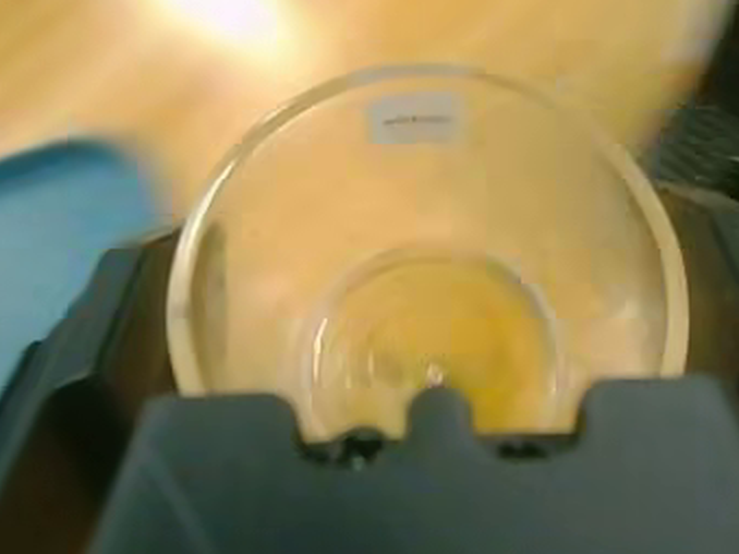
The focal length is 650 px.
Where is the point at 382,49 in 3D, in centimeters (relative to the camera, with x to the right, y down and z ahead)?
(0.6, -10.8, 30.5)

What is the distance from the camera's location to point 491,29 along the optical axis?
0.298 meters

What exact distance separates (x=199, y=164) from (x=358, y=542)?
0.893 feet

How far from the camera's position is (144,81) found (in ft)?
1.051

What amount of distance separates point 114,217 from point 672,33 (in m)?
0.264

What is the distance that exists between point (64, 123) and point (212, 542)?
314mm

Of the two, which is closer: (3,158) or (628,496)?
(628,496)

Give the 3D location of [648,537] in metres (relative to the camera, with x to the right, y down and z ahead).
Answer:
(0.020, 0.019, 0.045)

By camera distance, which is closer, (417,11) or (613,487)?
(613,487)

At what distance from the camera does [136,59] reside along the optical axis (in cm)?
32.5

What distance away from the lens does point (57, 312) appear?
0.932 ft

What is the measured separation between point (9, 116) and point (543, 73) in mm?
255

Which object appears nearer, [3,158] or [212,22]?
[3,158]

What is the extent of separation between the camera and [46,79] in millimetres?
329

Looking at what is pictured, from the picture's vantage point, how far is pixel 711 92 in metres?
0.236

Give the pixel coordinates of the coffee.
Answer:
(437, 321)

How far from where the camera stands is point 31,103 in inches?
12.83

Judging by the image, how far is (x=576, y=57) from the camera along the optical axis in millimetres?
286
